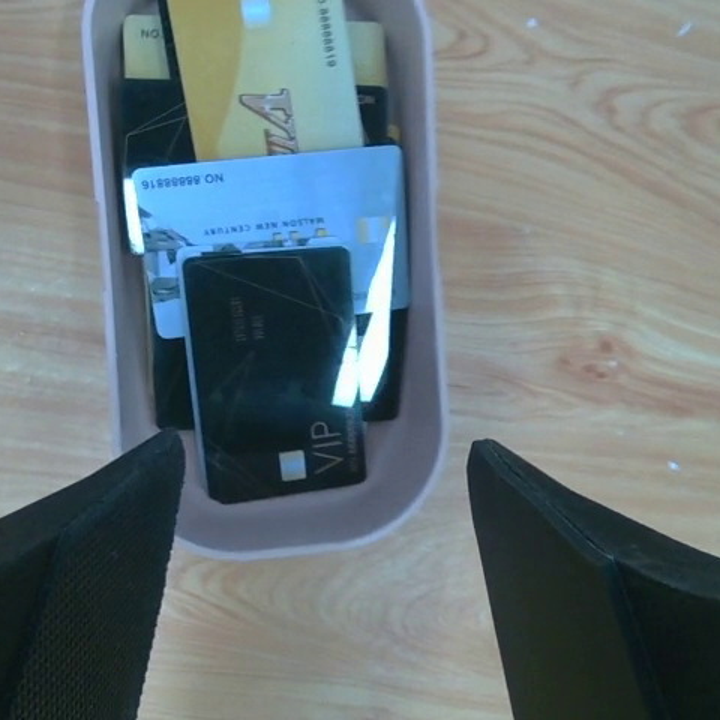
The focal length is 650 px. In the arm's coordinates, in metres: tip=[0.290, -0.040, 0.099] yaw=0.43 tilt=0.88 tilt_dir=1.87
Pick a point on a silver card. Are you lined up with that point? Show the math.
Silver card: pixel (267, 225)
Where the gripper would land, going straight down: (294, 419)
Error right in the image ≈ -0.011 m
Error up in the image ≈ 0.063 m
Image right, in the arm's axes = (cos(yaw), sin(yaw)) = (cos(0.43), sin(0.43)) = (0.909, 0.417)
Image up, in the arm's axes = (-sin(yaw), cos(yaw)) = (-0.417, 0.909)
Move = error right · image right + error up · image up = -0.011 · (0.909, 0.417) + 0.063 · (-0.417, 0.909) = (-0.036, 0.053) m
Target = tip + move = (0.290, -0.040) + (-0.036, 0.053) = (0.254, 0.013) m
Distance to move = √((-0.036)² + 0.053²) = 0.064 m
Lined up (within 0.02 m)? 0.064 ≥ 0.02, so no
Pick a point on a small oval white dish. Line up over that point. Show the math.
Small oval white dish: pixel (282, 531)
Where the gripper would land, going straight down: (294, 419)
Error right in the image ≈ -0.003 m
Error up in the image ≈ -0.038 m
Image right, in the arm's axes = (cos(yaw), sin(yaw)) = (cos(0.43), sin(0.43)) = (0.909, 0.417)
Image up, in the arm's axes = (-sin(yaw), cos(yaw)) = (-0.417, 0.909)
Move = error right · image right + error up · image up = -0.003 · (0.909, 0.417) + (-0.038) · (-0.417, 0.909) = (0.013, -0.036) m
Target = tip + move = (0.290, -0.040) + (0.013, -0.036) = (0.303, -0.076) m
Distance to move = √(0.013² + (-0.036)²) = 0.038 m
Already lined up (within 0.02 m)? 0.038 ≥ 0.02, so no
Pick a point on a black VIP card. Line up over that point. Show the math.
Black VIP card: pixel (275, 377)
Where the gripper would land, going straight down: (294, 419)
Error right in the image ≈ -0.007 m
Error up in the image ≈ 0.014 m
Image right, in the arm's axes = (cos(yaw), sin(yaw)) = (cos(0.43), sin(0.43)) = (0.909, 0.417)
Image up, in the arm's axes = (-sin(yaw), cos(yaw)) = (-0.417, 0.909)
Move = error right · image right + error up · image up = -0.007 · (0.909, 0.417) + 0.014 · (-0.417, 0.909) = (-0.012, 0.010) m
Target = tip + move = (0.290, -0.040) + (-0.012, 0.010) = (0.278, -0.030) m
Distance to move = √((-0.012)² + 0.010²) = 0.016 m
Already lined up (within 0.02 m)? 0.016 < 0.02, so yes
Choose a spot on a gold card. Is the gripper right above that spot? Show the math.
Gold card: pixel (260, 77)
Where the gripper would land, going straight down: (294, 419)
Error right in the image ≈ -0.015 m
Error up in the image ≈ 0.109 m
Image right, in the arm's axes = (cos(yaw), sin(yaw)) = (cos(0.43), sin(0.43)) = (0.909, 0.417)
Image up, in the arm's axes = (-sin(yaw), cos(yaw)) = (-0.417, 0.909)
Move = error right · image right + error up · image up = -0.015 · (0.909, 0.417) + 0.109 · (-0.417, 0.909) = (-0.059, 0.093) m
Target = tip + move = (0.290, -0.040) + (-0.059, 0.093) = (0.231, 0.053) m
Distance to move = √((-0.059)² + 0.093²) = 0.110 m
Lined up (within 0.02 m)? 0.110 ≥ 0.02, so no
